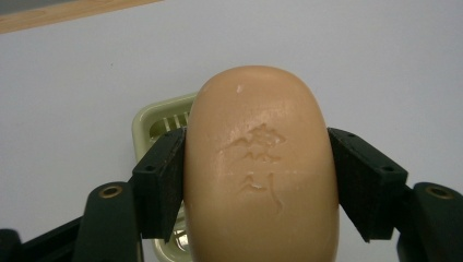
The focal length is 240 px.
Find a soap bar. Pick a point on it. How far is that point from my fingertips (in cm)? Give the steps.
Where the fingertips would meet: pixel (251, 146), depth: about 11.4 cm
Soap bar: pixel (261, 190), depth: about 7.3 cm
Ahead = object depth - fingertip depth = 7.3 - 11.4 = -4.1 cm
Right of the fingertips: about 0.0 cm
Down from the fingertips: about 1.1 cm
Straight-line distance = sqrt(ahead^2 + right^2 + down^2) = sqrt((-4.1)^2 + 0.0^2 + 1.1^2) = 4.2 cm
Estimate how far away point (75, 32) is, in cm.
27.0
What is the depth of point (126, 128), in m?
0.213
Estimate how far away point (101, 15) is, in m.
0.284
